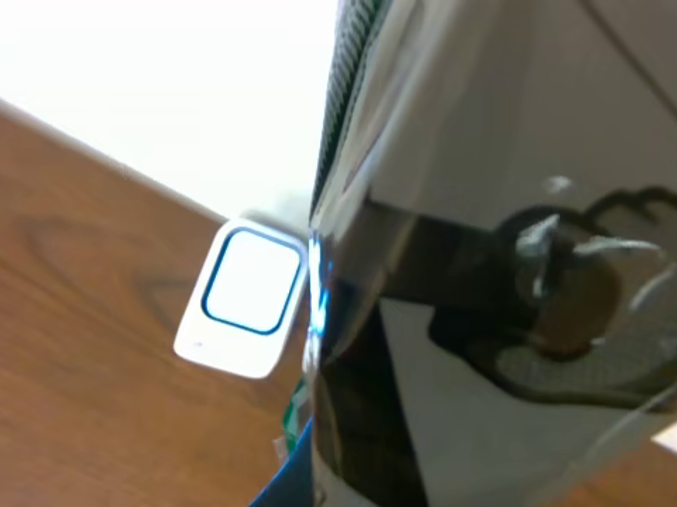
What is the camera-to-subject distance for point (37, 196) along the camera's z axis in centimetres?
48.4

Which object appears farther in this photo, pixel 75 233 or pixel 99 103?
pixel 75 233

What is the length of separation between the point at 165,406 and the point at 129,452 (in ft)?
0.150

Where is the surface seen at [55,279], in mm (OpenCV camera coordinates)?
(-267, 25, 454)

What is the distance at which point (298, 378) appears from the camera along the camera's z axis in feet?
1.583

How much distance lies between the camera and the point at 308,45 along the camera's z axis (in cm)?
30.9

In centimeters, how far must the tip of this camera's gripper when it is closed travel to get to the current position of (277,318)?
34.1

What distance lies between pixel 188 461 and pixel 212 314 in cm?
13.3

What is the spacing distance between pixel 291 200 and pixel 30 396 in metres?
0.278

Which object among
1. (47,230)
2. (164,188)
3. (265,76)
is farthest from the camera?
(164,188)

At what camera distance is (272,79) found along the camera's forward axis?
34.3cm

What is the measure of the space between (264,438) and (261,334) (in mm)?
108

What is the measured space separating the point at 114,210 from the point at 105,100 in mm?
120

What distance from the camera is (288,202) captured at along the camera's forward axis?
454 millimetres

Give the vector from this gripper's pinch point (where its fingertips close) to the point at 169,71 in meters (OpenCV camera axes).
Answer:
(-0.141, -0.180, 0.279)

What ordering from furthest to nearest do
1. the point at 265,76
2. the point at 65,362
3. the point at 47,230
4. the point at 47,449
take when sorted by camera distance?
the point at 47,230, the point at 65,362, the point at 47,449, the point at 265,76

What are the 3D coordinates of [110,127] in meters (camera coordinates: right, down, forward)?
(-0.221, -0.123, 0.463)

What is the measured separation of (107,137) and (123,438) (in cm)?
29.0

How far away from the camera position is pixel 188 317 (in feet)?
1.388

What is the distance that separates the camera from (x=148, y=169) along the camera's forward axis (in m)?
0.498

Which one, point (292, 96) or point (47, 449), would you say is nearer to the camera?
point (292, 96)

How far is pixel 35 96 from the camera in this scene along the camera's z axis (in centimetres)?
46.9

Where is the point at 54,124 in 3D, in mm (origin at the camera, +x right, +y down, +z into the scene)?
(-293, -134, 496)

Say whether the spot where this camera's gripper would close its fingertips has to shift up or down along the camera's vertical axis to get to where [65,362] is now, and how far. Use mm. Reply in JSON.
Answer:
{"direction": "down", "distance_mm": 63}

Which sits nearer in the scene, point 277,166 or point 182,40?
point 182,40

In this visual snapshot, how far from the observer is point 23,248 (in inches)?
18.00
